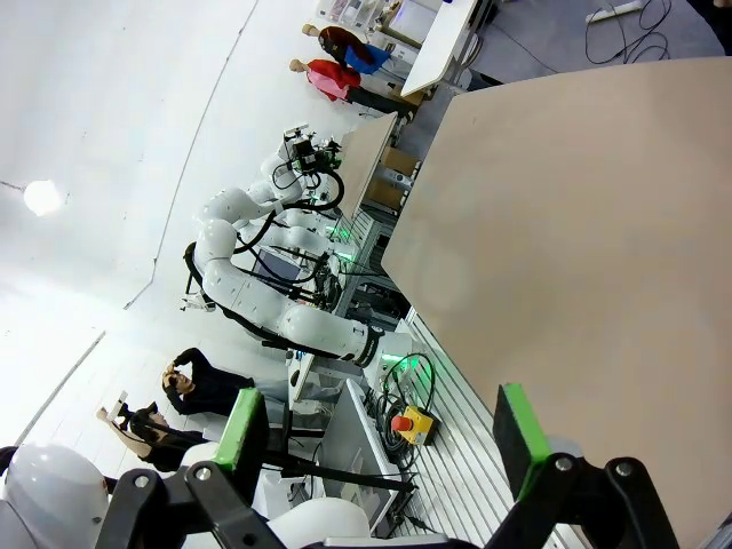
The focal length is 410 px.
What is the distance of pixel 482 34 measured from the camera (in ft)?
11.482

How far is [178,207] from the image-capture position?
4.762m

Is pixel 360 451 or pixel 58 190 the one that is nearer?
pixel 360 451

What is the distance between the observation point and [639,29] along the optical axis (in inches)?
58.12

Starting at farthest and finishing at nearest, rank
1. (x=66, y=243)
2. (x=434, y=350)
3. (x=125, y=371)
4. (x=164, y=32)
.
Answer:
1. (x=66, y=243)
2. (x=164, y=32)
3. (x=125, y=371)
4. (x=434, y=350)

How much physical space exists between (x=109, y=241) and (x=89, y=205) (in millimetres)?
550

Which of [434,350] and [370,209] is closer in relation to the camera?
[434,350]

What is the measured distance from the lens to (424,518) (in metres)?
0.853

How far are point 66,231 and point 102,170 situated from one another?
3.129 feet

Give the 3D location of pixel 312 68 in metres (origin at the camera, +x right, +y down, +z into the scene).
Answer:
(-0.662, -2.590, 4.545)

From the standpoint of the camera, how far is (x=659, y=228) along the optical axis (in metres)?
0.409

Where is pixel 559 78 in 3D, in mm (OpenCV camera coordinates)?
(377, -400, 687)

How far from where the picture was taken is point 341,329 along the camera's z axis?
1141mm

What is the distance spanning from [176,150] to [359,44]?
2563 mm

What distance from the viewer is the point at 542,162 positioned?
67.9 cm

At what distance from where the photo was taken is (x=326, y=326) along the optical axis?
1113 mm

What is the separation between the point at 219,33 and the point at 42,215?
3.245 m

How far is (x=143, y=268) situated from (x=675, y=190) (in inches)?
219.29

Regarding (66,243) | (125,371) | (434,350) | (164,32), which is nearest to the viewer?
(434,350)

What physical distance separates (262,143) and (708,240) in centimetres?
498.9

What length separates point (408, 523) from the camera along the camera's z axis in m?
0.883

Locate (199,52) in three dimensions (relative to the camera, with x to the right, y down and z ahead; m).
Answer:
(-1.998, -2.737, 4.136)

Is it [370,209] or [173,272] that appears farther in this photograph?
[173,272]
